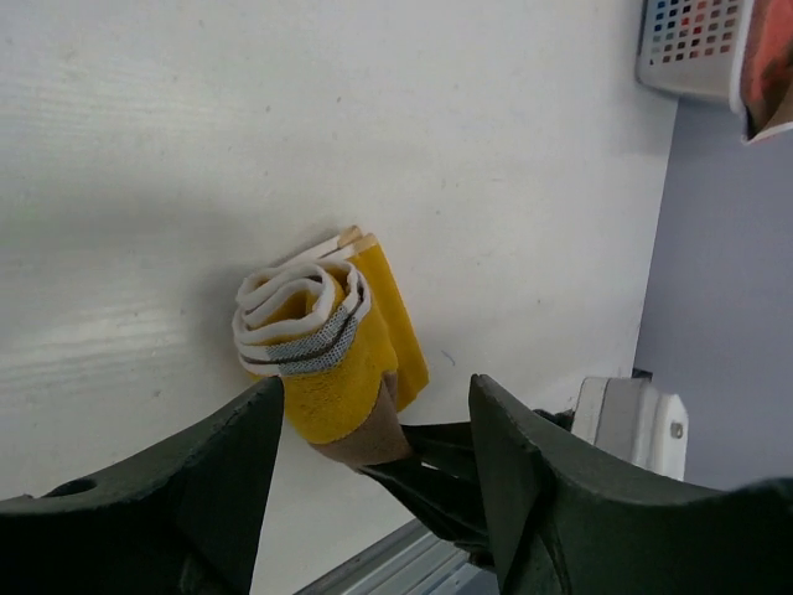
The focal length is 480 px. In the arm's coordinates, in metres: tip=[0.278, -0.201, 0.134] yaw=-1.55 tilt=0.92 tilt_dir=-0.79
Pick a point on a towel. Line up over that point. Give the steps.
Towel: pixel (320, 322)
Going straight down, the gripper lands at: (243, 319)
Error right in the image ≈ 0.018 m
Error up in the image ≈ 0.002 m
Image right, in the arm's axes = (cos(yaw), sin(yaw)) = (cos(-1.55), sin(-1.55)) = (0.021, -1.000)
Image up, in the arm's axes = (-sin(yaw), cos(yaw)) = (1.000, 0.021)
Move = error right × image right + error up × image up = 0.018 × (0.021, -1.000) + 0.002 × (1.000, 0.021) = (0.002, -0.018) m
New position = tip + move = (0.278, -0.201) + (0.002, -0.018) = (0.280, -0.219) m
Length of the move = √(0.002² + (-0.018)²) = 0.018 m
Lined up before moving (within 0.02 m)? 0.018 < 0.02, so yes
